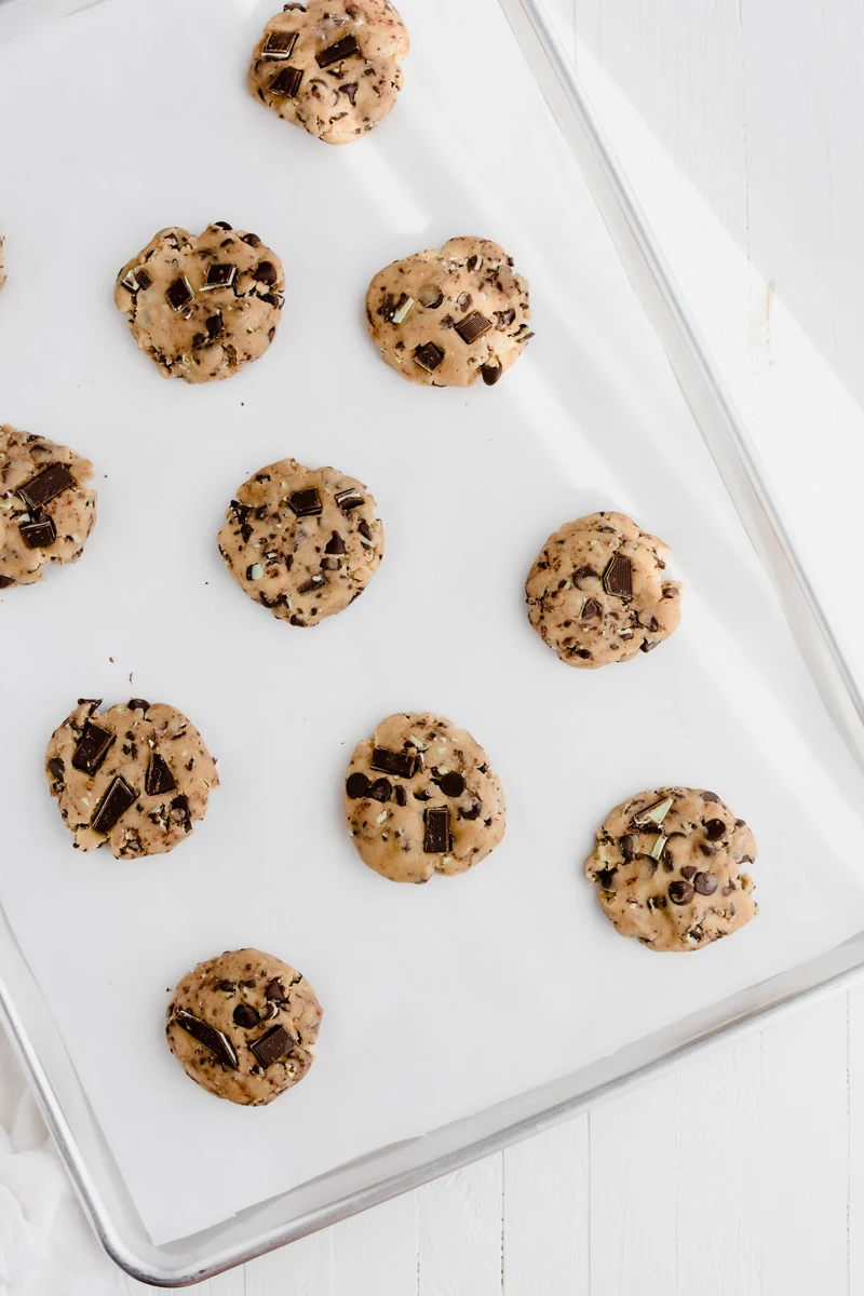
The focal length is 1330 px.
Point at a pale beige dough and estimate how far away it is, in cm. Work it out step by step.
Location: (674, 868)
Edges: (605, 822), (748, 920)
Size in pixels = √((748 - 605)² + (920 - 822)²) = 173 px
Real size ≈ 7.0 cm
Distance from the camera = focal length × real size / size in pixels = 1330 × 7.0 / 173 = 53.8 cm
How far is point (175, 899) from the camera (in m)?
0.535
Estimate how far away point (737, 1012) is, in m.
0.544
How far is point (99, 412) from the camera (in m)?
0.542
